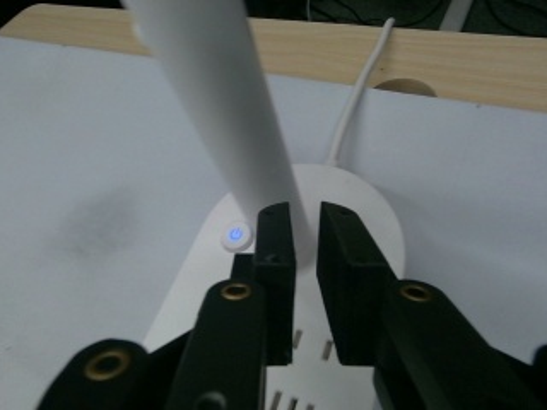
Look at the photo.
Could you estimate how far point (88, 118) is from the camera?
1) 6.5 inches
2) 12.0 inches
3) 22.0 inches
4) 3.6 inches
2
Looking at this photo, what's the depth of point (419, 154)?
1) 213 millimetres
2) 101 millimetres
1
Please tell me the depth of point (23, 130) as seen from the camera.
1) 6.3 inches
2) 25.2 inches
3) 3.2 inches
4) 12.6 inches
4
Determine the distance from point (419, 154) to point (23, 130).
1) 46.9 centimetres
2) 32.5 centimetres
2
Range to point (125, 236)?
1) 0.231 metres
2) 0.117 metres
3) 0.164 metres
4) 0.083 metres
1
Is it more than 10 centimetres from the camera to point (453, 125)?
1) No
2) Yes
2
